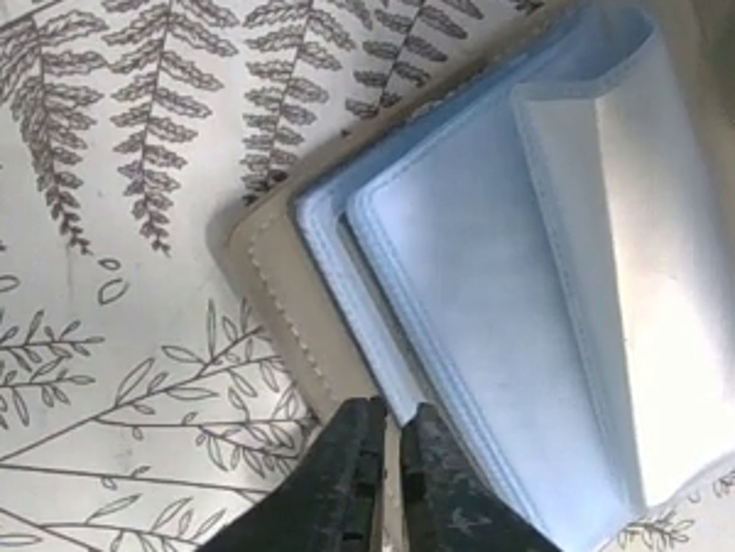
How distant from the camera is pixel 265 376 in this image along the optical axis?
18.4 cm

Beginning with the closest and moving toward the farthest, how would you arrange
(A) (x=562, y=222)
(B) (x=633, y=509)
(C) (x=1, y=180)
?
(C) (x=1, y=180), (A) (x=562, y=222), (B) (x=633, y=509)

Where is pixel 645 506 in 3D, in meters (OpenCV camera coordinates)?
(0.055, 0.045, 0.205)

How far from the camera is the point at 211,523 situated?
0.608 ft

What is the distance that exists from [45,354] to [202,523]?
0.042m

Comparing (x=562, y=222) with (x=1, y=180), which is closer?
(x=1, y=180)

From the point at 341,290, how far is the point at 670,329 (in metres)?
0.060

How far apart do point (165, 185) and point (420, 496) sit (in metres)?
0.080

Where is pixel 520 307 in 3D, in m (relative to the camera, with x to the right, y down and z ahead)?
(0.027, 0.006, 0.186)

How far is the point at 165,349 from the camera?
174 mm

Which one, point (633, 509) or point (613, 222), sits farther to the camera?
point (633, 509)

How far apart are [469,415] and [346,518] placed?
9.1 cm

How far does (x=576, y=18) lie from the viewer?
0.601 ft

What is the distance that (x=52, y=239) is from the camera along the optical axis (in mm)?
162

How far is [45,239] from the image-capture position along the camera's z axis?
6.35 inches

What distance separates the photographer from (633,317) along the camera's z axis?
0.601ft

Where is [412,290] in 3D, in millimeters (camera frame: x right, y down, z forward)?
(8, 3, 178)

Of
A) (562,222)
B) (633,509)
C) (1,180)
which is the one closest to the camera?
(1,180)

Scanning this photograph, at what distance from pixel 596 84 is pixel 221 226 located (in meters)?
0.065

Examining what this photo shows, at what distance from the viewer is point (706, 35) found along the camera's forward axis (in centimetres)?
19.6

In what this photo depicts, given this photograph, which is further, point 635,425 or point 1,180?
point 635,425

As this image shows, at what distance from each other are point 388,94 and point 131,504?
0.082 m

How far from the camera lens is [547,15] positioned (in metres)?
0.194
